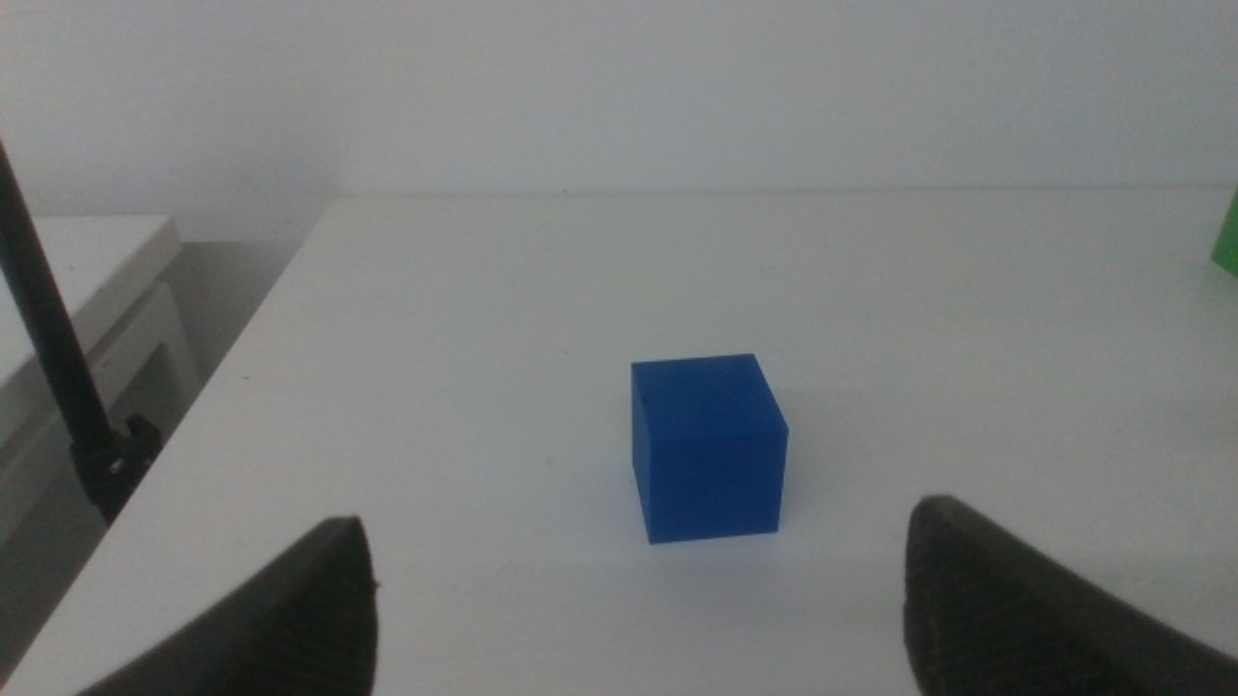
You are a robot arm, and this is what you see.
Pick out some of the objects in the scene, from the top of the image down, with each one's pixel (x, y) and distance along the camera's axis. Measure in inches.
- green block: [1225, 254], 20.5 in
- white cabinet: [107, 271], 21.2 in
- blue cube: [710, 434], 12.1 in
- black metal pole: [109, 466], 18.2 in

